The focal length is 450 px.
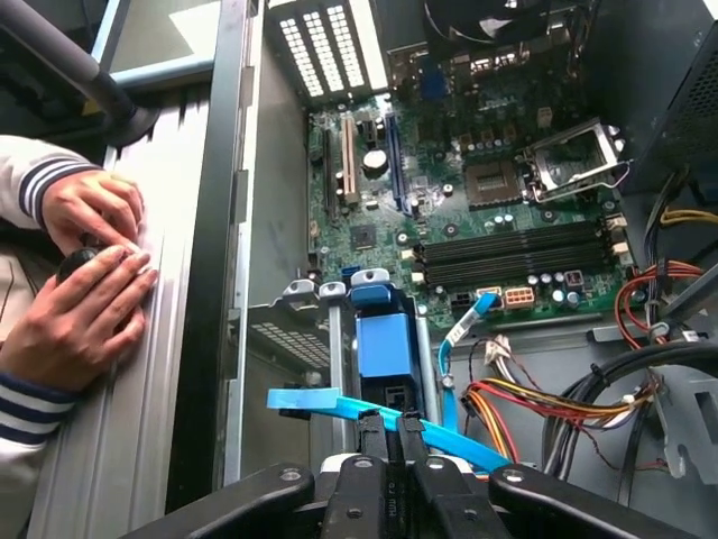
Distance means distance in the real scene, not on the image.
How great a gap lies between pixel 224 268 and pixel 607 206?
0.29 metres

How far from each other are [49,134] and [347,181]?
5.578 ft

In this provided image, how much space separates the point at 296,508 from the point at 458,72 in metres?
0.40

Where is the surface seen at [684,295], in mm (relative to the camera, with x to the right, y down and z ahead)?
(185, 12, 248)

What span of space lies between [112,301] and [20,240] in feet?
0.80

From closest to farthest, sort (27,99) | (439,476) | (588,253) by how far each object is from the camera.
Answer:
(439,476)
(588,253)
(27,99)

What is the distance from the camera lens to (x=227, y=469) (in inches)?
6.76

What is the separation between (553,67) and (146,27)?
486mm

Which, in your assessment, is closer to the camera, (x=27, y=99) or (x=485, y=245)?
(x=485, y=245)

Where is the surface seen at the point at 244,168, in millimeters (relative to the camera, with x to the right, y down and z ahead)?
(-60, -55, 231)

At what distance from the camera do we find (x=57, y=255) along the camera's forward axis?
20.81 inches

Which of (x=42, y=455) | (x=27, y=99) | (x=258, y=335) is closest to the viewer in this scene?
(x=258, y=335)

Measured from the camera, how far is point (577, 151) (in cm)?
35.7

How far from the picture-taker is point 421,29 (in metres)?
0.37

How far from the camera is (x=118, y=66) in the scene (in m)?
0.53

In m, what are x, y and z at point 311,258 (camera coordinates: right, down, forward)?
(-0.039, -0.013, 0.367)

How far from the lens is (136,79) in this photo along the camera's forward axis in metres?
0.51

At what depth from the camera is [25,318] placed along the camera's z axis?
35.3cm

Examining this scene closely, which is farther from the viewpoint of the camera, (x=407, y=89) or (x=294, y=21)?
(x=407, y=89)

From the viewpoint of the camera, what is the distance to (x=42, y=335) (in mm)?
349

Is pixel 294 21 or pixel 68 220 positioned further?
pixel 68 220

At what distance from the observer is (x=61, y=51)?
0.44 metres

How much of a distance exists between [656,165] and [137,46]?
57.1 cm
